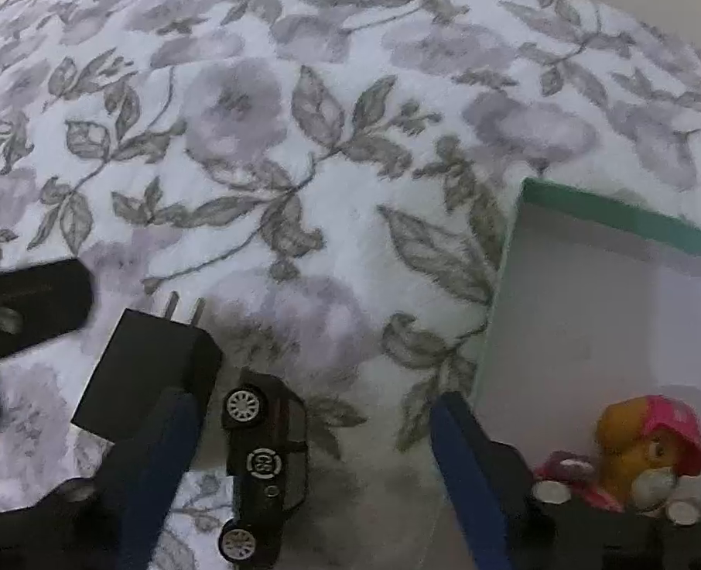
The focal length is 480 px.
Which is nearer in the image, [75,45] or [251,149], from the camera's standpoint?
[251,149]

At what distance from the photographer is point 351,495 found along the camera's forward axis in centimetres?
15.7

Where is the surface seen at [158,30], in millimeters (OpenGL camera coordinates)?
(-135, 183, -286)

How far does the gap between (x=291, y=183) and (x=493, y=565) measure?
18.1 cm

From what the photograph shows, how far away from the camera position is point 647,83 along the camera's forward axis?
23.4 cm

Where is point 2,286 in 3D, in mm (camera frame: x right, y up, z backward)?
(-70, -1, -78)

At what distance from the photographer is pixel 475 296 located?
0.186 m

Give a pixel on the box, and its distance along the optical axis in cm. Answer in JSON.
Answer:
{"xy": [688, 234], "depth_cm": 16.4}

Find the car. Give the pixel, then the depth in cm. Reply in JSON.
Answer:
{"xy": [262, 470], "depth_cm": 13.6}

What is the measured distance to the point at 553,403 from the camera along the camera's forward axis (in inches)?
6.41

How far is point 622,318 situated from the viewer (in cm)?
17.4

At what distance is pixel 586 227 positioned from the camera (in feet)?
0.598

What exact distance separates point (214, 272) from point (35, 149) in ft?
0.561

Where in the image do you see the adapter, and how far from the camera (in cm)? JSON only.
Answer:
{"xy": [146, 377], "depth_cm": 15.3}

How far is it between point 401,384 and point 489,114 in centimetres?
14.1

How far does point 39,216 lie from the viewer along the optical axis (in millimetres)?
221

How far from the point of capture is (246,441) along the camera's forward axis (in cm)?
13.9

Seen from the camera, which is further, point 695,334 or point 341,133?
point 341,133

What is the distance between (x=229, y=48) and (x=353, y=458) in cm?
24.7

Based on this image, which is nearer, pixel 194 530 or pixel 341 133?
pixel 194 530
